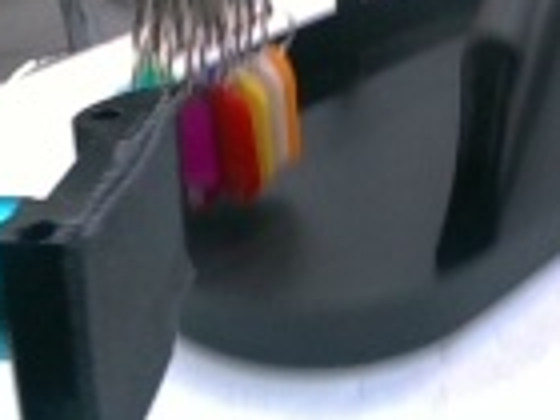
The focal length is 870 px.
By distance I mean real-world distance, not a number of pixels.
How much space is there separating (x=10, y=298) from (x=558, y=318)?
0.785ft

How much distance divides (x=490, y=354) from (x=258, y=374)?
0.073m

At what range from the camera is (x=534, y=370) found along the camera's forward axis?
0.270 m

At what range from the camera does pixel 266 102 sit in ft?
1.002

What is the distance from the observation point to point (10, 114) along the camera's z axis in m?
0.415

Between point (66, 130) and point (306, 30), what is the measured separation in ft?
0.384

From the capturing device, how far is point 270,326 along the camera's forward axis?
0.860 ft

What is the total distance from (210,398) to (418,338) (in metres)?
0.066

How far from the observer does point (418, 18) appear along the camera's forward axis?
0.427 m

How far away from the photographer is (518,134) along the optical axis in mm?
292

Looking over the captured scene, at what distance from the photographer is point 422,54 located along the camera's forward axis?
0.419 metres

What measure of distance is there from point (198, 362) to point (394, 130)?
14.3 cm

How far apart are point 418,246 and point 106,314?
0.803 ft

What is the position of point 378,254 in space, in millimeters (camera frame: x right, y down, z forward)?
(36, 15, 314)

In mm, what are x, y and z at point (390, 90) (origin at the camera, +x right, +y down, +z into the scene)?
(51, -56, 395)

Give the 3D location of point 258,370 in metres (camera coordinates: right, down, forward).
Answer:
(-0.006, 0.050, 0.279)

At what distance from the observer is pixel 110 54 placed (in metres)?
0.463

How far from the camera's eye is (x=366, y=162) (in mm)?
355
